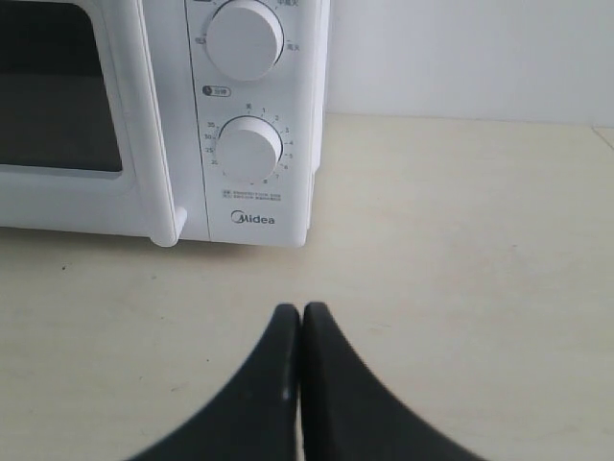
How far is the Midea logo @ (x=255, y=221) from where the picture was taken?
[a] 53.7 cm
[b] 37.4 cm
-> b
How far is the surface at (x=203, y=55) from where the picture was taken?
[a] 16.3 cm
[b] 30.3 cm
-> b
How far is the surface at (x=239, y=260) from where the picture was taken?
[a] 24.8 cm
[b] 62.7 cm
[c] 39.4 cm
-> c
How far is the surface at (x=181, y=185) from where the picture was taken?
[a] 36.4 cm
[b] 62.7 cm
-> a
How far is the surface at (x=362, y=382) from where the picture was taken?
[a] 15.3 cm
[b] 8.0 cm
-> b
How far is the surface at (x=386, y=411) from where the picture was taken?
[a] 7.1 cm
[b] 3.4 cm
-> a
